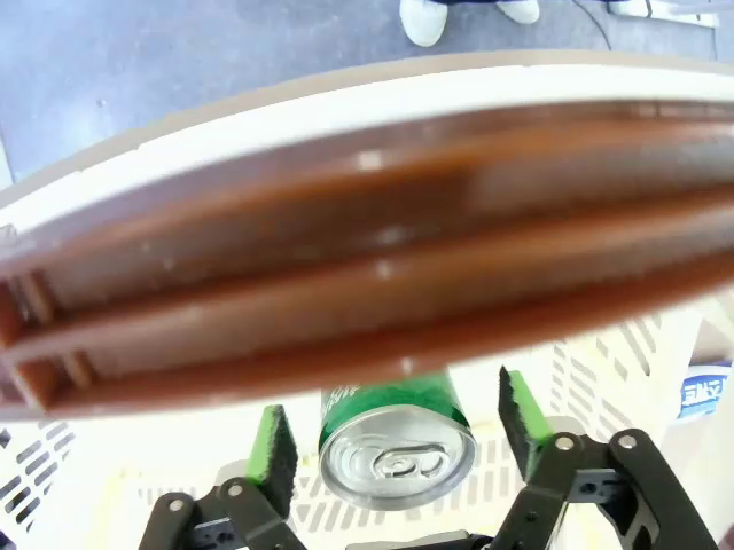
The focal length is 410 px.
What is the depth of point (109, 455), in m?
0.29
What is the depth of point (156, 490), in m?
0.29
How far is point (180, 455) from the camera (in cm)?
30.0
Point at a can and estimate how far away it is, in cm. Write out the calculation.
Position in the image: (396, 441)
Endpoints: (318, 454), (472, 435)
Size in the image = sqrt((472 - 318)^2 + (454 - 435)^2) = 155 px
True size: about 5.0 cm
Depth = focal length * true size / size in the image = 410 * 5.0 / 155 = 13.2 cm
